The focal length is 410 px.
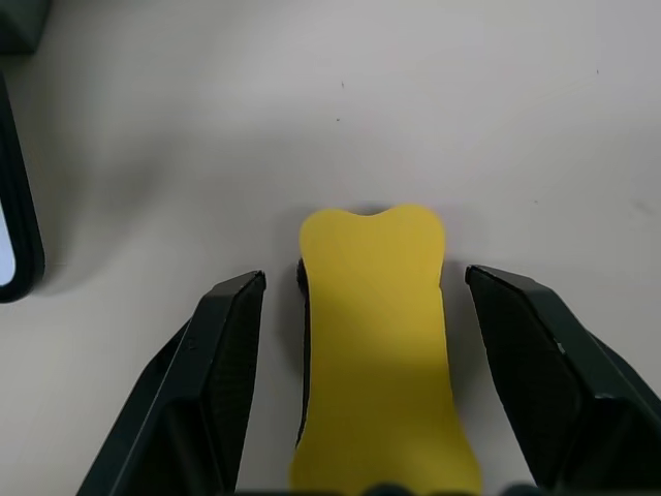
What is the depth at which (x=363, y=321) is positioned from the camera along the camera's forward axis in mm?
91

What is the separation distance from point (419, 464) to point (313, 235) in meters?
0.055

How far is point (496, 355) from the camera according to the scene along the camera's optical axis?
8.8 centimetres

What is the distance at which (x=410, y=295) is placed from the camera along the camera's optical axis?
9.6 cm

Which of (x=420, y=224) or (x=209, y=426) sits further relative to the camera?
(x=420, y=224)

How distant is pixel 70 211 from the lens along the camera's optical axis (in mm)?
116

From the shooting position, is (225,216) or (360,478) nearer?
(360,478)

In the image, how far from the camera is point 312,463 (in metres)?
0.079

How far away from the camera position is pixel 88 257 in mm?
115

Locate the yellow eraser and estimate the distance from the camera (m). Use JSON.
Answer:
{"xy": [376, 341], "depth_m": 0.089}

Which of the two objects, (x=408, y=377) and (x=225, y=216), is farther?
(x=225, y=216)

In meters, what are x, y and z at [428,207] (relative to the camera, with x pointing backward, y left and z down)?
(-0.116, -0.029, -0.011)

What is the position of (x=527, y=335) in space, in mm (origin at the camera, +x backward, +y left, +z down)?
(-74, -37, 16)

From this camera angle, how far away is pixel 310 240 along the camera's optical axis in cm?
10.1

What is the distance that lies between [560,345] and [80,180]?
0.126 m

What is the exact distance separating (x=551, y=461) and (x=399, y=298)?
0.139 ft

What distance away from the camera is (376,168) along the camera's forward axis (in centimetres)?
12.0
